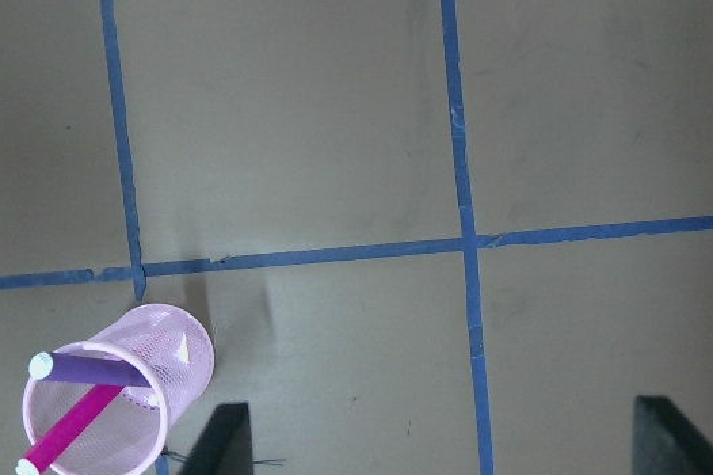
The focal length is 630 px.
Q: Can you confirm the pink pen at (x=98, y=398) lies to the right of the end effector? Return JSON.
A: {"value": false}
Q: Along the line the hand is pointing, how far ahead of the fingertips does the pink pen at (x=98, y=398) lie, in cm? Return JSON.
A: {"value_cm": 22.6}
